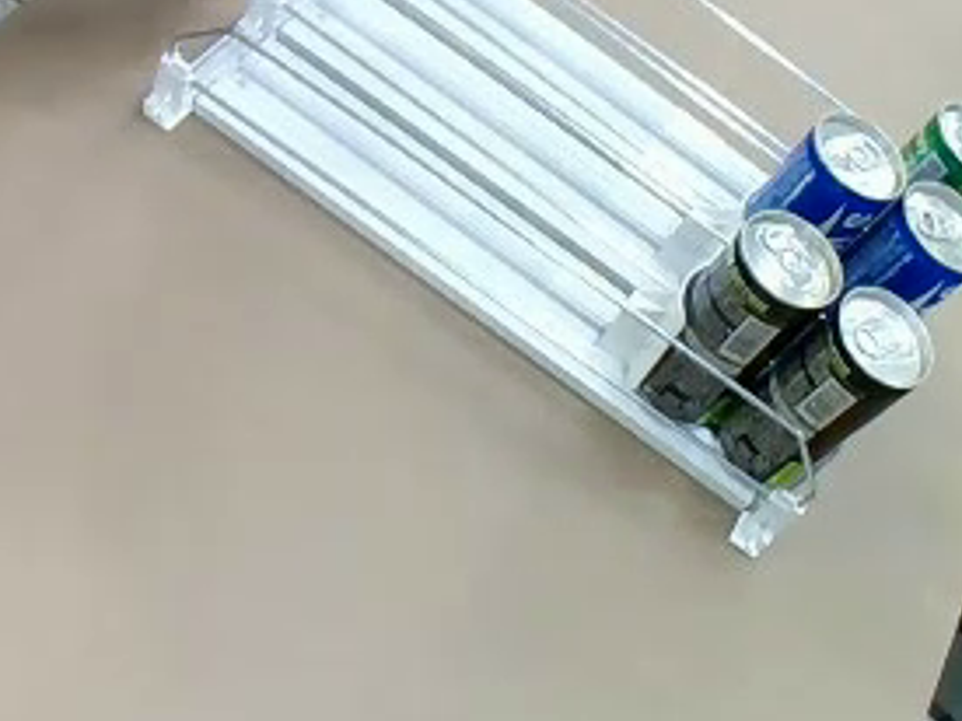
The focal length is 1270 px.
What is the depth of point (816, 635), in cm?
62.2
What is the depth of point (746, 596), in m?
0.61
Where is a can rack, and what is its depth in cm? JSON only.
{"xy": [484, 124], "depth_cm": 67.4}
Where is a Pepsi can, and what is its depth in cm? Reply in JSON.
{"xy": [841, 180], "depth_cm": 56.6}
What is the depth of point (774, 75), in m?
0.81
